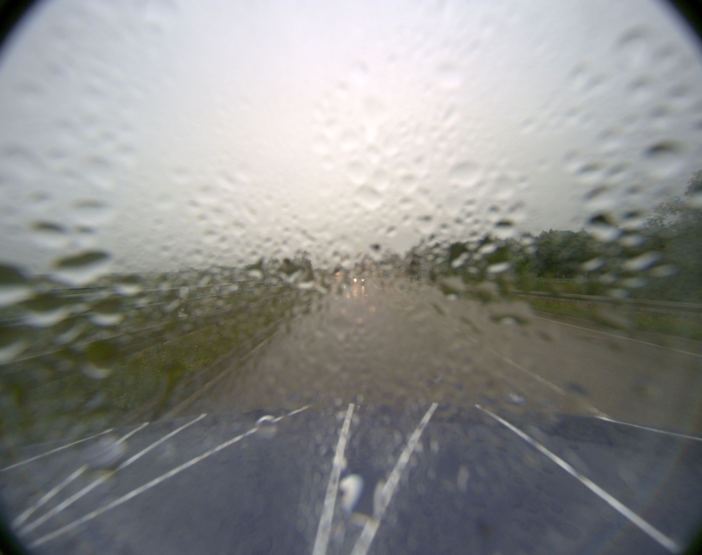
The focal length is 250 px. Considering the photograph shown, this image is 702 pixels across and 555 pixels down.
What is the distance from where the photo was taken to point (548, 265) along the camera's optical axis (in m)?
76.3

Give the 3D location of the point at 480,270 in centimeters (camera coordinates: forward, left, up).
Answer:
(5078, -2632, 196)

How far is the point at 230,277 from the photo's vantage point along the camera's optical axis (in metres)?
70.7

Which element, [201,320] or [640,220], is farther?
[640,220]

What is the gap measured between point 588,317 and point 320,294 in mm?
15110

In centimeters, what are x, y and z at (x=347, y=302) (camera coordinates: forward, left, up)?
(1576, 31, -143)

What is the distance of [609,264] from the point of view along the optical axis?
2796 inches

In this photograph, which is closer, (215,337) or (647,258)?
(215,337)

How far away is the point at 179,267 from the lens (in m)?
4.37

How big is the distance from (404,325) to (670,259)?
9.65 metres

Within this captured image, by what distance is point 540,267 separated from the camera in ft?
245

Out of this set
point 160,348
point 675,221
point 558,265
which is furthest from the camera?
point 558,265

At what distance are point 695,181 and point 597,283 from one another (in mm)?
57299

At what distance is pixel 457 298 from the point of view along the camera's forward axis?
1781 centimetres

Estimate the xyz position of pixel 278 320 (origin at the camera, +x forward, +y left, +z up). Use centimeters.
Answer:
(882, 266, -142)

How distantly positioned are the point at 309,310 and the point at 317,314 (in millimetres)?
1505

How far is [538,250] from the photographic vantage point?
249 ft

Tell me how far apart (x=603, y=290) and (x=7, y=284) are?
7540 cm

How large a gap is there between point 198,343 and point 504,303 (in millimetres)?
13244

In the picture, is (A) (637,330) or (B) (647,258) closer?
(A) (637,330)

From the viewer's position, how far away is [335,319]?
31.7 feet

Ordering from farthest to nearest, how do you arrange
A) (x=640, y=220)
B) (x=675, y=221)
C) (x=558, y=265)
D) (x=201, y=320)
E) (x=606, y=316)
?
(x=558, y=265)
(x=640, y=220)
(x=675, y=221)
(x=606, y=316)
(x=201, y=320)

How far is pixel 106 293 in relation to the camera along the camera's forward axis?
6840 millimetres
